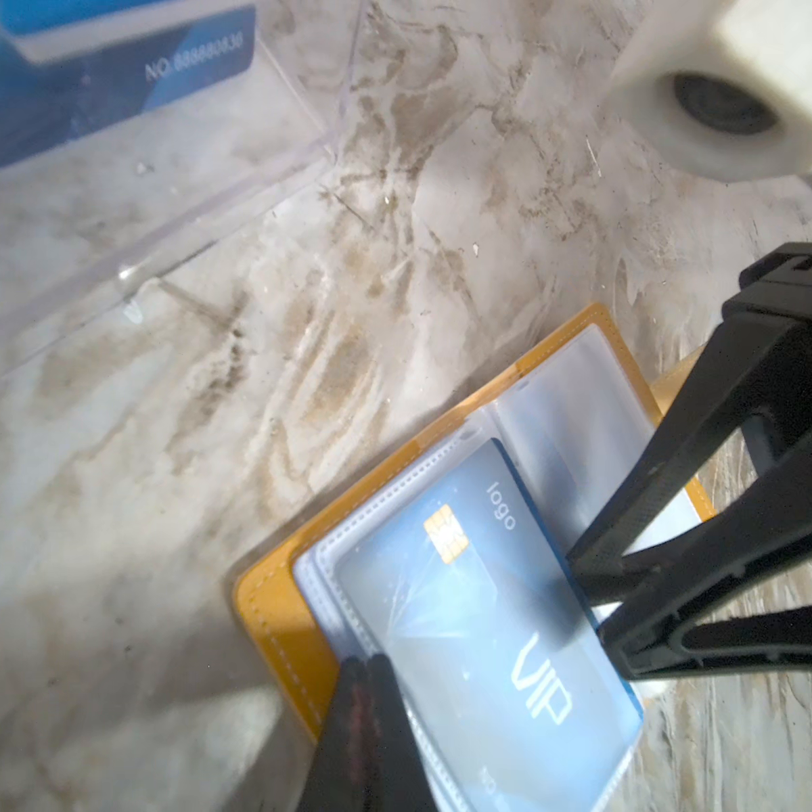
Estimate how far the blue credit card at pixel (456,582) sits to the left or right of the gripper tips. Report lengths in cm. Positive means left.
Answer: -2.2
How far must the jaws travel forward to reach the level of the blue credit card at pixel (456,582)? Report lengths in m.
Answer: 0.019
